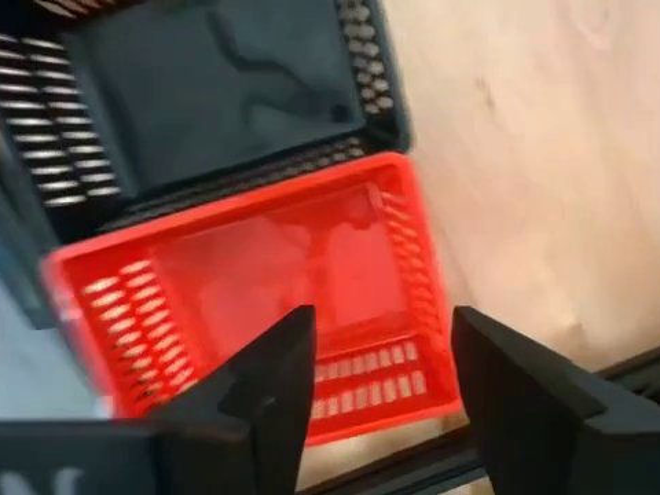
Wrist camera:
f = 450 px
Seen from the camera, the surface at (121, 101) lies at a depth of 231 millimetres.
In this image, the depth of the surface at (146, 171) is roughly 240 millimetres.
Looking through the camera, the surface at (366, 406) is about 207 millimetres away.
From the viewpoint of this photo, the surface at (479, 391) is 87 millimetres away.
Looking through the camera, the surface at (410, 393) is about 204 millimetres away.
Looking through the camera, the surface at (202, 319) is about 256 millimetres away.
